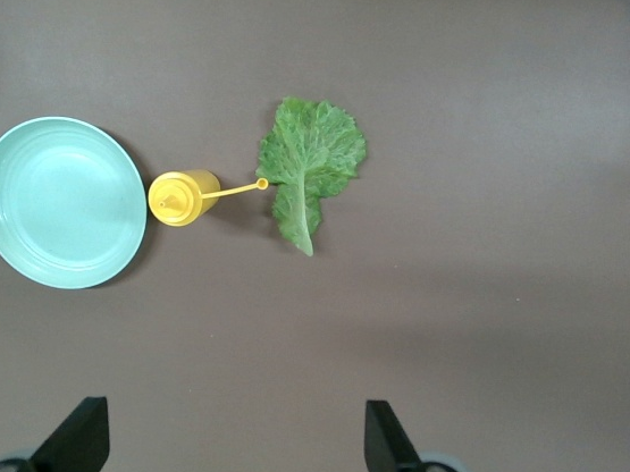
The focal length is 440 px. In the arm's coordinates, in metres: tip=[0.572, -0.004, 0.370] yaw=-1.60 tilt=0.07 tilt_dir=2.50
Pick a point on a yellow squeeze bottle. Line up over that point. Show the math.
Yellow squeeze bottle: at (179, 196)
Spot straight below the gripper: (270, 246)
Error right in the image ≈ -0.071 m
Error up in the image ≈ 0.068 m
Image right, in the arm's axes = (cos(yaw), sin(yaw)) = (cos(-1.60), sin(-1.60)) = (-0.029, -1.000)
Image up, in the arm's axes = (-sin(yaw), cos(yaw)) = (1.000, -0.029)
Move = error right × image right + error up × image up = -0.071 × (-0.029, -1.000) + 0.068 × (1.000, -0.029) = (0.070, 0.069) m
Target = tip + move = (0.572, -0.004) + (0.070, 0.069) = (0.642, 0.065) m
Length of the move = √(0.070² + 0.069²) = 0.098 m
Lined up to begin with (within 0.02 m)? 0.098 ≥ 0.02, so no
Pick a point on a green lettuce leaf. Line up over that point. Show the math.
Green lettuce leaf: at (310, 162)
Spot straight below the gripper: (270, 246)
Error right in the image ≈ 0.046 m
Error up in the image ≈ 0.098 m
Image right, in the arm's axes = (cos(yaw), sin(yaw)) = (cos(-1.60), sin(-1.60)) = (-0.029, -1.000)
Image up, in the arm's axes = (-sin(yaw), cos(yaw)) = (1.000, -0.029)
Move = error right × image right + error up × image up = 0.046 × (-0.029, -1.000) + 0.098 × (1.000, -0.029) = (0.097, -0.049) m
Target = tip + move = (0.572, -0.004) + (0.097, -0.049) = (0.669, -0.053) m
Length of the move = √(0.097² + (-0.049)²) = 0.109 m
Lined up to begin with (within 0.02 m)? 0.109 ≥ 0.02, so no
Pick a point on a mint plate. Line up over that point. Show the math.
Mint plate: at (61, 201)
Spot straight below the gripper: (270, 246)
Error right in the image ≈ -0.248 m
Error up in the image ≈ 0.057 m
Image right, in the arm's axes = (cos(yaw), sin(yaw)) = (cos(-1.60), sin(-1.60)) = (-0.029, -1.000)
Image up, in the arm's axes = (-sin(yaw), cos(yaw)) = (1.000, -0.029)
Move = error right × image right + error up × image up = -0.248 × (-0.029, -1.000) + 0.057 × (1.000, -0.029) = (0.064, 0.246) m
Target = tip + move = (0.572, -0.004) + (0.064, 0.246) = (0.636, 0.242) m
Length of the move = √(0.064² + 0.246²) = 0.254 m
Lined up to begin with (within 0.02 m)? 0.254 ≥ 0.02, so no
